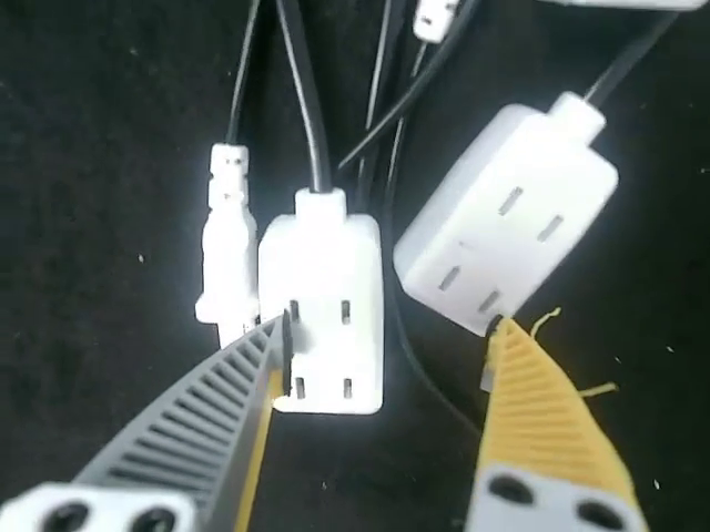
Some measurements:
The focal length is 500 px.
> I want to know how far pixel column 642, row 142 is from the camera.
12.1 centimetres.
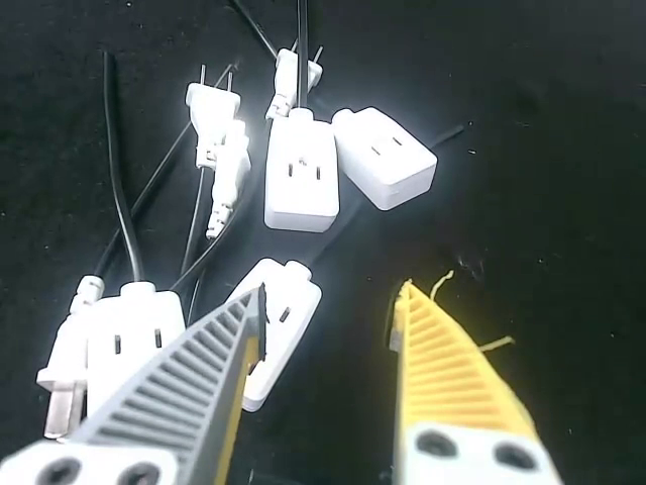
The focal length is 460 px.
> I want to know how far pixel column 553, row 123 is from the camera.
27.6 centimetres.
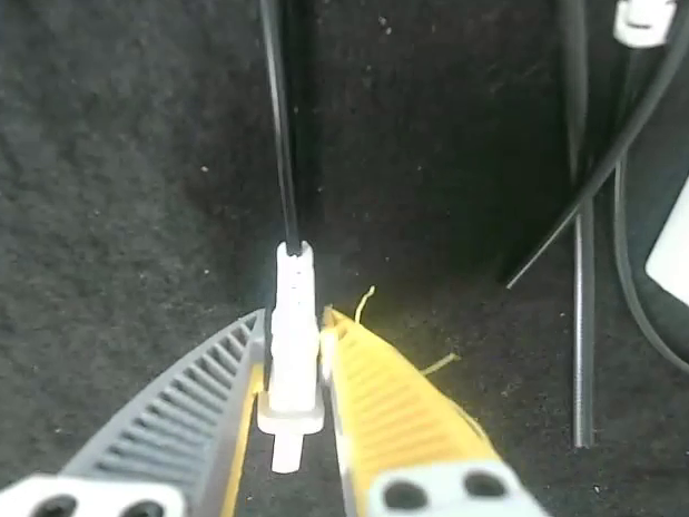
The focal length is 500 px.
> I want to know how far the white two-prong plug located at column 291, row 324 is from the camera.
11.1 centimetres.
